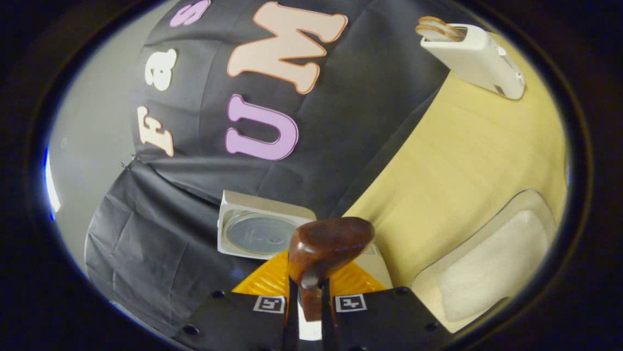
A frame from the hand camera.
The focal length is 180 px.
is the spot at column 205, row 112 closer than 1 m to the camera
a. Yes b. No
a. Yes
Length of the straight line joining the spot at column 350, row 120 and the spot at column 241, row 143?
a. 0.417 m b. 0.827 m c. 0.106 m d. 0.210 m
a. 0.417 m
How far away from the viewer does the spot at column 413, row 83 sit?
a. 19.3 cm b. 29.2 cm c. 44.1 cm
c. 44.1 cm
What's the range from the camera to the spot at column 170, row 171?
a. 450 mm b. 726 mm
b. 726 mm
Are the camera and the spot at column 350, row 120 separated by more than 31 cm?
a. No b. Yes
b. Yes
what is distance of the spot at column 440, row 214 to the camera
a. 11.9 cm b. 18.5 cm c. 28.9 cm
c. 28.9 cm
